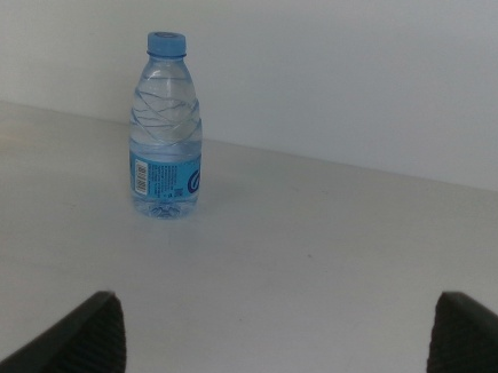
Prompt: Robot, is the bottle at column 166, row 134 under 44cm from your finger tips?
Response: yes

